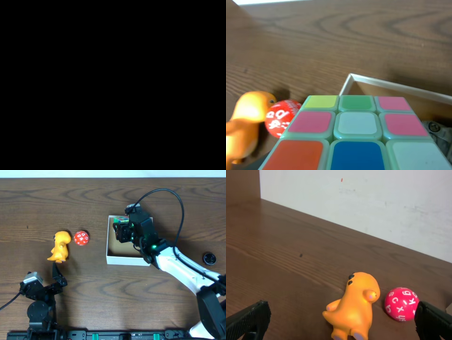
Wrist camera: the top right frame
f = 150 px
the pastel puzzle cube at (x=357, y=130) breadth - 1 inch
